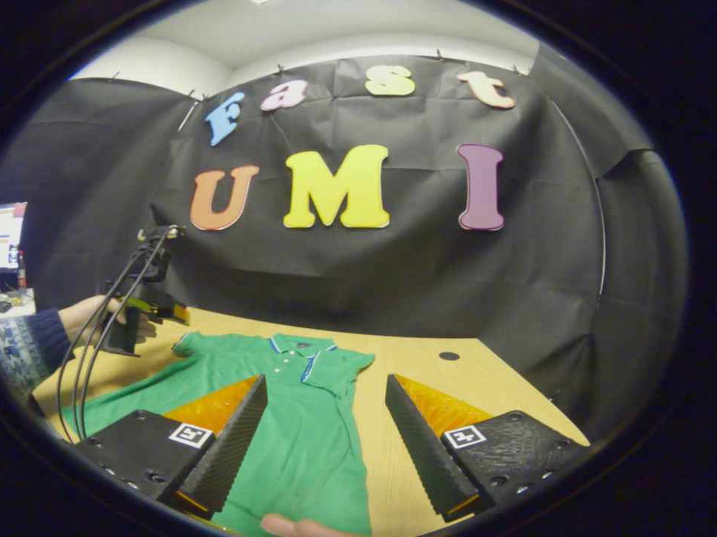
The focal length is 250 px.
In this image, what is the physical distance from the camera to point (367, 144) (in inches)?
27.12

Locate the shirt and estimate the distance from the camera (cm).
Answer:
[296,418], 29.4 cm

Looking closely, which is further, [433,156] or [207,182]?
[207,182]

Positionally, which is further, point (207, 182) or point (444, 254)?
point (207, 182)

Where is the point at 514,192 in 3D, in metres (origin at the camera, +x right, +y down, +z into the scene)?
(0.496, -0.270, 0.594)

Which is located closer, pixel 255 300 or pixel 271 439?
pixel 271 439

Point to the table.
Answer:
(449, 356)

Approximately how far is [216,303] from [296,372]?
562 millimetres

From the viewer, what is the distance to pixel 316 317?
74.7 cm

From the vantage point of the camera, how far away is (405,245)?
26.60 inches

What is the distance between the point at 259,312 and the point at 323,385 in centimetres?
48.5

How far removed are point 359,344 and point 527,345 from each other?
532 millimetres

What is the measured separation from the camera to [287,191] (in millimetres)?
741

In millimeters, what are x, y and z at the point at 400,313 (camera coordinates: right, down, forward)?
(130, 153, 706)

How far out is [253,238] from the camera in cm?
74.9

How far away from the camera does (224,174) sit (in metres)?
0.787

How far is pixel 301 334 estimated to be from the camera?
65.5 centimetres

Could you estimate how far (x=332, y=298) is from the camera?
73.0 cm

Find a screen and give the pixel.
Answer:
(1, 235)

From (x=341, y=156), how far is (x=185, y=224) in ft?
2.262
